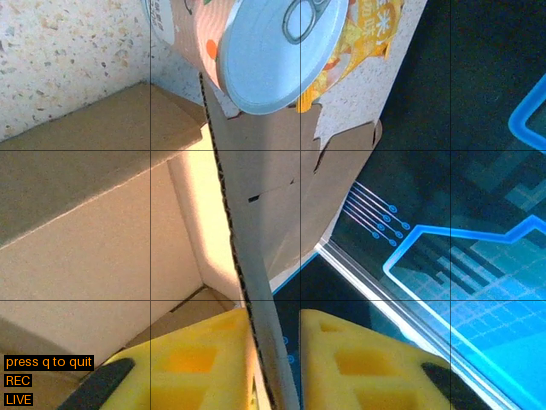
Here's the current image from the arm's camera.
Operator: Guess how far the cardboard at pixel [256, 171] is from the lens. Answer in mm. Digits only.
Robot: 326
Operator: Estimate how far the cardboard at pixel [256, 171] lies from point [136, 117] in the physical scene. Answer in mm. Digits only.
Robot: 172
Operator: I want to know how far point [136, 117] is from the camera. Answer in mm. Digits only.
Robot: 162
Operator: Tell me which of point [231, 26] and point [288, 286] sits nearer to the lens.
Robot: point [231, 26]
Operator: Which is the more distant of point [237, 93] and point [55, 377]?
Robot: point [55, 377]
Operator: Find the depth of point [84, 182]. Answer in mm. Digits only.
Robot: 137
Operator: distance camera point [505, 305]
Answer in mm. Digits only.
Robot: 584
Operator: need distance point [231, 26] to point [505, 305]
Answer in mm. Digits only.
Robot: 676
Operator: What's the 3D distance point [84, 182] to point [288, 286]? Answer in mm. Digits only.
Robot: 774
